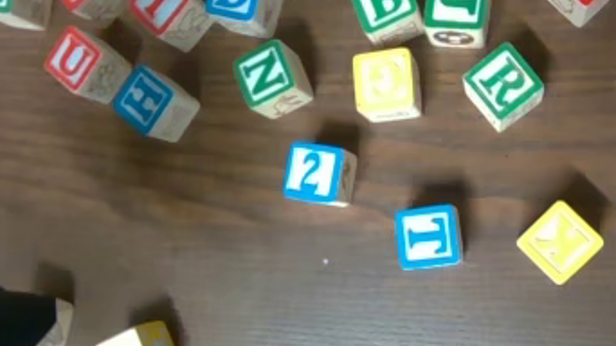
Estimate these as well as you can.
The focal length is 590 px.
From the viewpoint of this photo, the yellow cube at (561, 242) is 11 inches away.
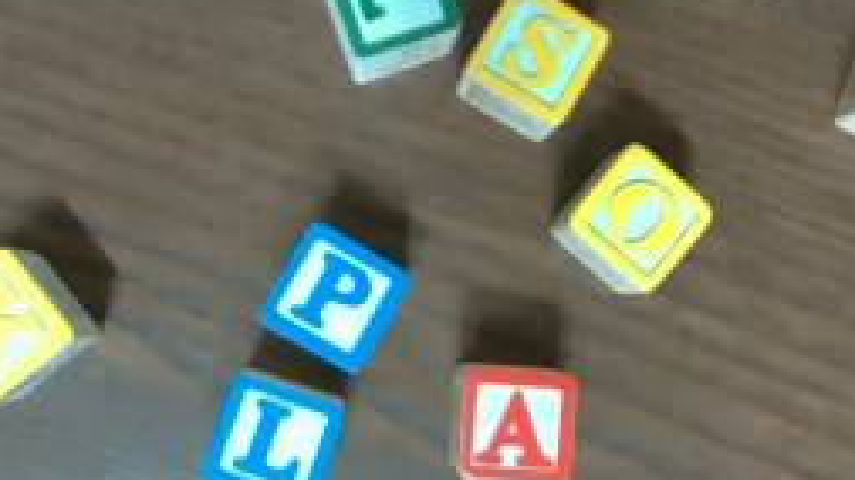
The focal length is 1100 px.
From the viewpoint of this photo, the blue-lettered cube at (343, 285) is 11 inches away.
